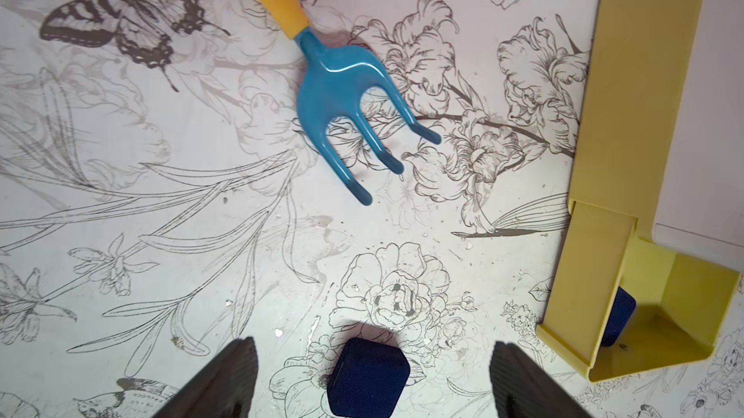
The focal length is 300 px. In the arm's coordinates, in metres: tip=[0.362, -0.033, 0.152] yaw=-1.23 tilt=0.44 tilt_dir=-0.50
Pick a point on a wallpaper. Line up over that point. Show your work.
Wallpaper: pixel (163, 228)
Going straight down, the gripper lands at: (313, 224)
Gap right in the image ≈ -0.096 m
Gap up in the image ≈ 0.007 m
Image right, in the arm's axes = (cos(yaw), sin(yaw)) = (cos(-1.23), sin(-1.23)) = (0.334, -0.942)
Image up, in the arm's axes = (-sin(yaw), cos(yaw)) = (0.942, 0.334)
Move = gap right · image right + gap up · image up = -0.096 · (0.334, -0.942) + 0.007 · (0.942, 0.334) = (-0.025, 0.093) m
New position = tip + move = (0.362, -0.033) + (-0.025, 0.093) = (0.337, 0.060) m
Distance to move = √((-0.025)² + 0.093²) = 0.096 m
Lined up to begin with (within 0.02 m)? 0.096 ≥ 0.02, so no
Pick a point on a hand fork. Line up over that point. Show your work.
Hand fork: pixel (343, 71)
Going straight down, the gripper lands at: (313, 224)
Gap right in the image ≈ 0.023 m
Gap up in the image ≈ 0.102 m
Image right, in the arm's axes = (cos(yaw), sin(yaw)) = (cos(-1.23), sin(-1.23)) = (0.334, -0.942)
Image up, in the arm's axes = (-sin(yaw), cos(yaw)) = (0.942, 0.334)
Move = gap right · image right + gap up · image up = 0.023 · (0.334, -0.942) + 0.102 · (0.942, 0.334) = (0.104, 0.012) m
New position = tip + move = (0.362, -0.033) + (0.104, 0.012) = (0.466, -0.021) m
Distance to move = √(0.104² + 0.012²) = 0.105 m
Lined up to begin with (within 0.02 m)? 0.105 ≥ 0.02, so no
